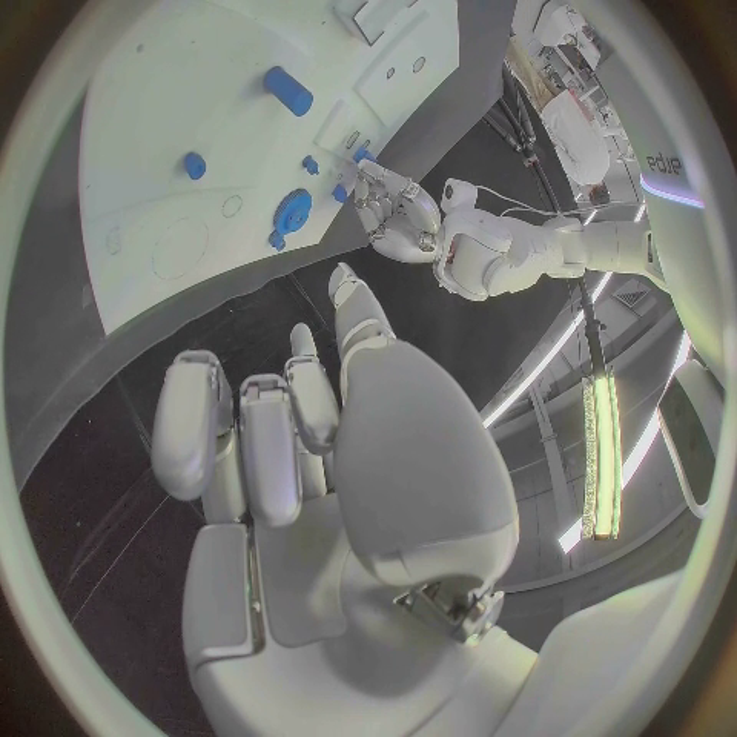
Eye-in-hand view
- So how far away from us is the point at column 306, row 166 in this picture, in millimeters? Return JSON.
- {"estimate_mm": 197}
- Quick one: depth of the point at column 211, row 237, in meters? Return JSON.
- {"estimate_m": 0.169}
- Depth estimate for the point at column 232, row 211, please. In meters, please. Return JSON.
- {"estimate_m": 0.169}
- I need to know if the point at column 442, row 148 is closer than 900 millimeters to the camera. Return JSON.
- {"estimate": true}
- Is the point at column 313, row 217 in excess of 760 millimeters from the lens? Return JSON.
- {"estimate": false}
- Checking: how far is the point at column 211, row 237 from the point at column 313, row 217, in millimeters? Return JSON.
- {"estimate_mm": 197}
